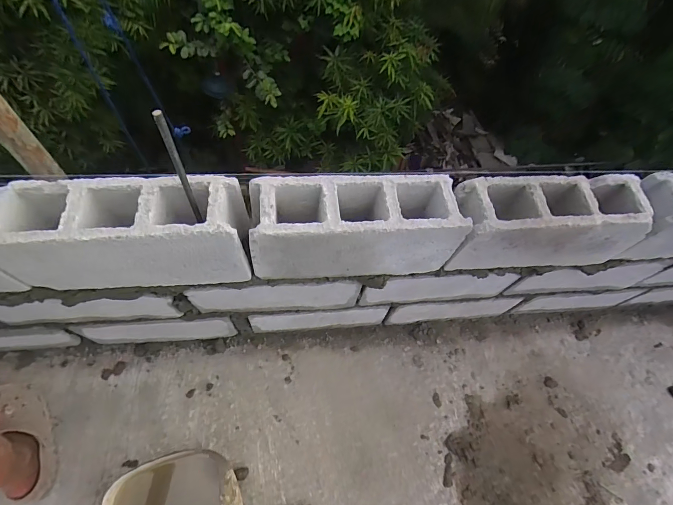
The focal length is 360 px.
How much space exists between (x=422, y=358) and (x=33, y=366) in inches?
43.84

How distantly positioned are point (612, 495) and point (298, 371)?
3.079 ft

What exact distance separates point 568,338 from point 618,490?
16.65 inches

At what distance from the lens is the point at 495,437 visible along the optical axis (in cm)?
102.7

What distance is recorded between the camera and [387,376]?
108.6 cm

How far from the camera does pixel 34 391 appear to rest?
3.134ft

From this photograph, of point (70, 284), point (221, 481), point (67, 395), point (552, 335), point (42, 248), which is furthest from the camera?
point (552, 335)

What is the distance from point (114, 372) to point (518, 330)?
1.250 m

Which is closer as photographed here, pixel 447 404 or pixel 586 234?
pixel 586 234

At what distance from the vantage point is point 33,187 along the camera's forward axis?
0.571 metres

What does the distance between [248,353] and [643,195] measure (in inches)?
40.92

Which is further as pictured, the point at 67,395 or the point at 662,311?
the point at 662,311

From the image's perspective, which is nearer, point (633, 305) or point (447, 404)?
point (447, 404)

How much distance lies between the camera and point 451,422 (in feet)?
3.410

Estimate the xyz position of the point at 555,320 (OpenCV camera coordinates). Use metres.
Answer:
(0.736, 0.230, 1.195)

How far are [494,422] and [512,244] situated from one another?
2.080 feet

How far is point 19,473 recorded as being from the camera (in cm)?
82.1

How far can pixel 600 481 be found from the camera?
1.002m

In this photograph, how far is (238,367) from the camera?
1064 mm

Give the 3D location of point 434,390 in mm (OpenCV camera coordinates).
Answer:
(295, 414, 1072)

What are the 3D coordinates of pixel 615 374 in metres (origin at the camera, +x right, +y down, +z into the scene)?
(0.887, 0.389, 1.131)

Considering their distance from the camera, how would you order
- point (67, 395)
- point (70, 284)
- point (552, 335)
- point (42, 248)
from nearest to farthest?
1. point (42, 248)
2. point (70, 284)
3. point (67, 395)
4. point (552, 335)

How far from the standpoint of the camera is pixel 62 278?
65.6 cm
